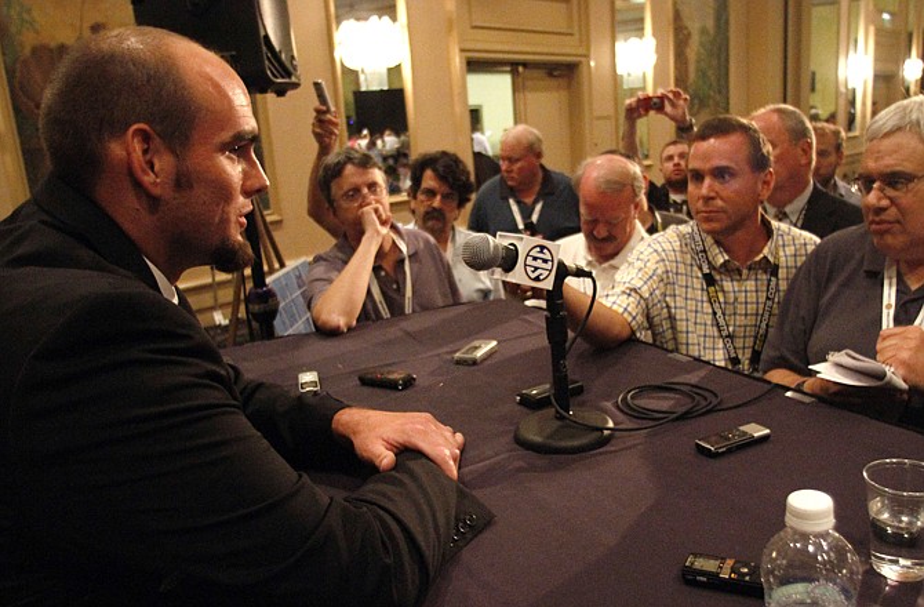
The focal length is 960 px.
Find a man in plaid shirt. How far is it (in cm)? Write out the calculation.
Pixel: (708, 260)
Opposite edges: (661, 345), (768, 144)
Size in the image = sqrt((768 - 661)^2 + (345 - 144)^2) = 228 px
Physical size ≈ 58.3 cm
Distance = focal length * physical size / size in the image = 960 * 58.3 / 228 = 245.5 cm
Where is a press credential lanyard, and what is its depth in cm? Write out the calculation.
Pixel: (721, 313)
Opposite edges: (698, 226), (759, 363)
Size in the image = sqrt((759 - 698)^2 + (363 - 226)^2) = 150 px
Physical size ≈ 37.7 cm
Distance = focal length * physical size / size in the image = 960 * 37.7 / 150 = 241.3 cm
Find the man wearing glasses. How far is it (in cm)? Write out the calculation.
Pixel: (371, 253)
Opposite edges: (339, 151), (390, 316)
Size in the image = sqrt((390 - 339)^2 + (316 - 151)^2) = 173 px
Physical size ≈ 52.7 cm
Distance = focal length * physical size / size in the image = 960 * 52.7 / 173 = 292.4 cm
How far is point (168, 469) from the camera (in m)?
1.296
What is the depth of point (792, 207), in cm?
322.6
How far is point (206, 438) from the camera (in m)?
1.324
